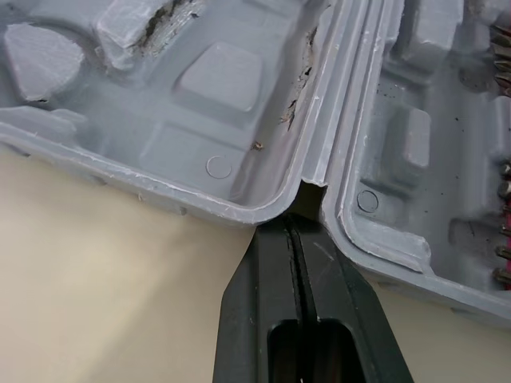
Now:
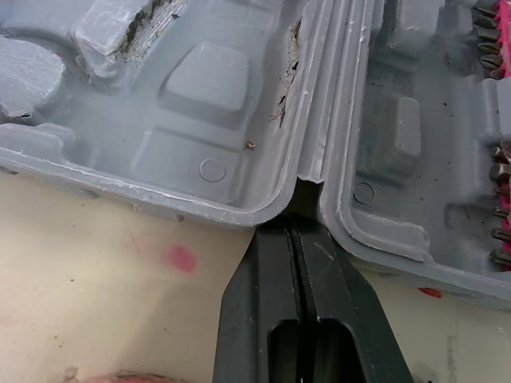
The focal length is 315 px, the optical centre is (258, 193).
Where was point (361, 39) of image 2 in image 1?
moved
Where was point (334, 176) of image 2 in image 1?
moved
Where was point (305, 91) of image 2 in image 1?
moved
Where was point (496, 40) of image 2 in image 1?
out of view
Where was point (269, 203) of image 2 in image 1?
moved
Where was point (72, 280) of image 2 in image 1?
hidden
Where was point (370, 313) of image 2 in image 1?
on the gripper
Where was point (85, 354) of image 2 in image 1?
out of view
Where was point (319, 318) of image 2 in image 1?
on the gripper
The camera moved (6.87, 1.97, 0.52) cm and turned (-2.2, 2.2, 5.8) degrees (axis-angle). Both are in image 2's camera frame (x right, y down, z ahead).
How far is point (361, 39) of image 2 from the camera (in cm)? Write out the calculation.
Same point in image 1: it moved, so can't triangulate
Estimated depth ≈ 10.4 cm
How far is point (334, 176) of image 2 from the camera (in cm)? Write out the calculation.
Same point in image 1: it moved, so can't triangulate
Estimated depth ≈ 8.4 cm
